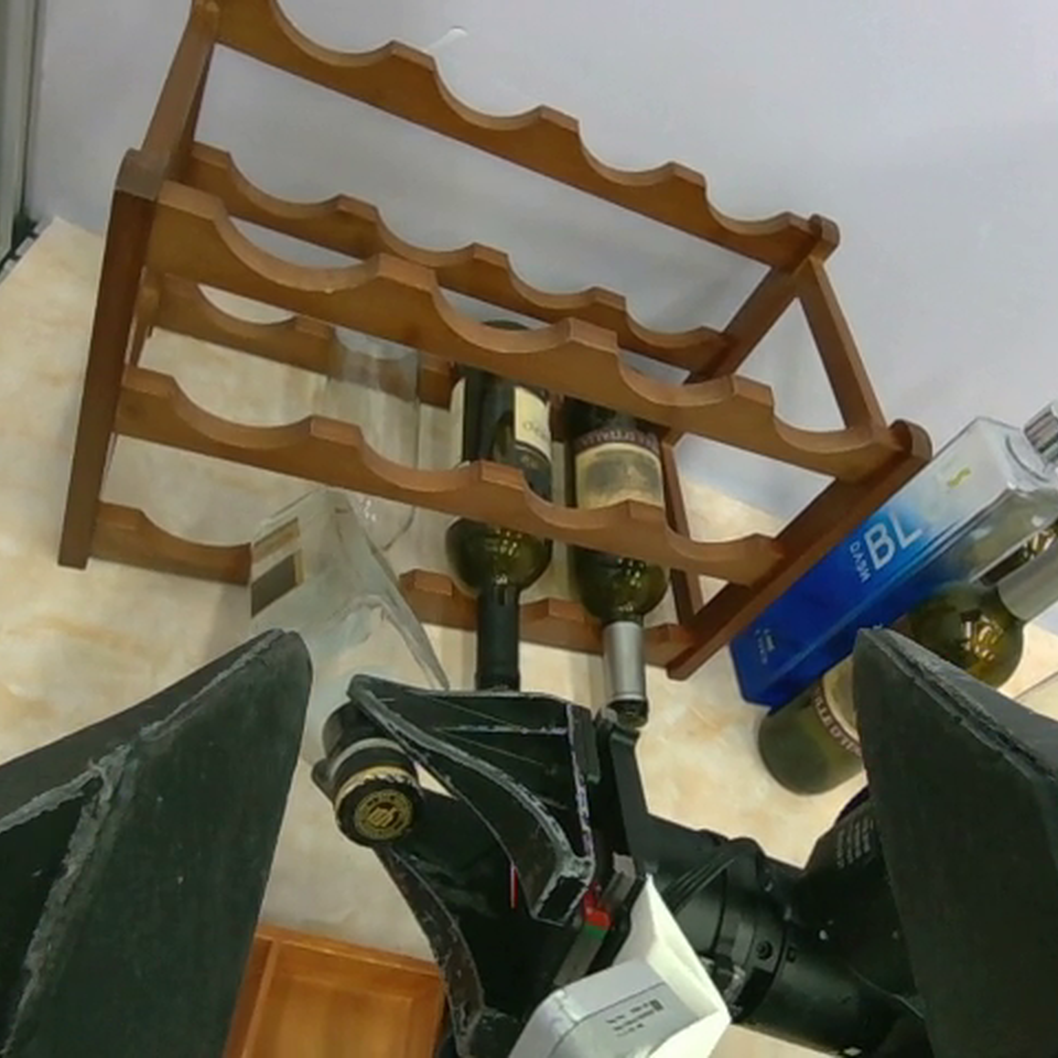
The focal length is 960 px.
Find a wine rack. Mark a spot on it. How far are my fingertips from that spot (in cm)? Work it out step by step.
Where the fingertips would meet: pixel (578, 653), depth ≈ 14.9 cm
Wine rack: pixel (181, 252), depth ≈ 40.1 cm
Forward = object depth - fingertip depth = 40.1 - 14.9 = 25.2 cm
Right of the fingertips ≈ -16.8 cm
Down from the fingertips ≈ -13.6 cm
Straight-line distance = √(forward² + right² + down²) = √(25.2² + (-16.8)² + (-13.6)²) = 33.2 cm
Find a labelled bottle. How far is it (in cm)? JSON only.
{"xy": [979, 501], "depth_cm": 57.3}
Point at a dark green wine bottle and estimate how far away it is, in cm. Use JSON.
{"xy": [618, 472], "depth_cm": 70.4}
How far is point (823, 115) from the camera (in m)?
0.646
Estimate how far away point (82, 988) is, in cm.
8.2
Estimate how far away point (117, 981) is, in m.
0.089
